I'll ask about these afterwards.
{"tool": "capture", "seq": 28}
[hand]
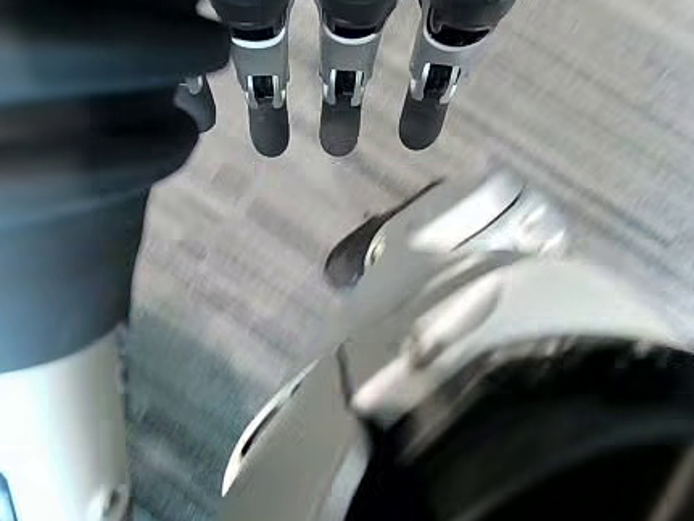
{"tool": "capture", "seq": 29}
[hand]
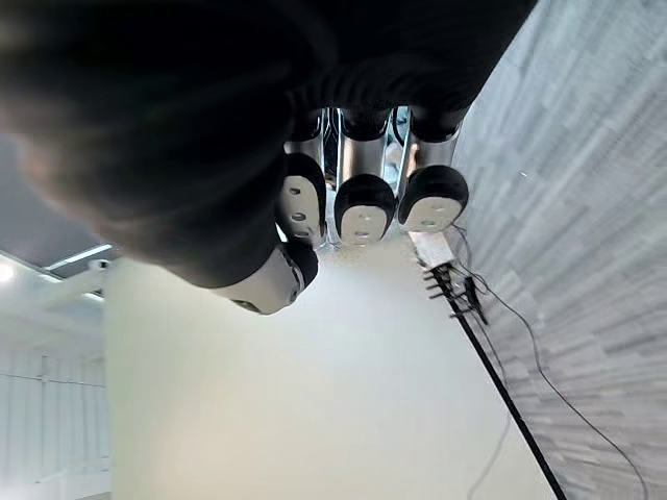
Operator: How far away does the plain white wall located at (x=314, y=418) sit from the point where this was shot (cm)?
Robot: 176.0
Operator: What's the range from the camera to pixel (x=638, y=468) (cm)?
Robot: 112.2
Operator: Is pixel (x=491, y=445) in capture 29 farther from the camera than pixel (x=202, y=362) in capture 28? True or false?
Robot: true
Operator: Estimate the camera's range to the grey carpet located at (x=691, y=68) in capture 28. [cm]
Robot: 59.3
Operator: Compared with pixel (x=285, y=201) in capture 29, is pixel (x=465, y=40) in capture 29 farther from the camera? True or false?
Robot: false
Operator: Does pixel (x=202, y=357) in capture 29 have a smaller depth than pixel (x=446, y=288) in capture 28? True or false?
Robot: false
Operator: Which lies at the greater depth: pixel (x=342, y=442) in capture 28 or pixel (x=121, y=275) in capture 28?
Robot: pixel (x=342, y=442) in capture 28
